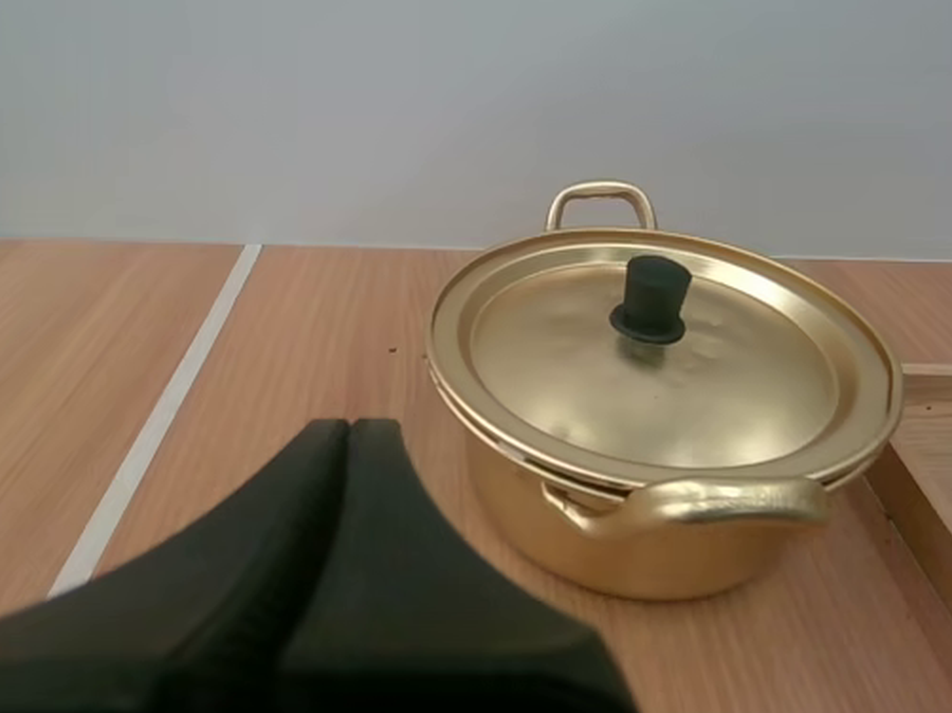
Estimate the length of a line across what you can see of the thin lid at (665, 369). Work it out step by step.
Physical span ~ 16.7 cm
Edge pixels: (467, 265), (854, 468)
Span in the image = sqrt((854 - 467)**2 + (468 - 265)**2) = 437 px
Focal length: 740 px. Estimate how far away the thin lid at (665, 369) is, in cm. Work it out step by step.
Depth = focal length * physical span / span in the image = 740 * 16.7 / 437 = 28.3 cm
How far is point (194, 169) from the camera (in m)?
0.48
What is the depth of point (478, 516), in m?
0.29
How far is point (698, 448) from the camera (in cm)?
22.5
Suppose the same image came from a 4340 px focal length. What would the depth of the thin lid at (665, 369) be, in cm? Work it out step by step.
Depth = focal length * physical span / span in the image = 4340 * 16.7 / 437 = 165.9 cm
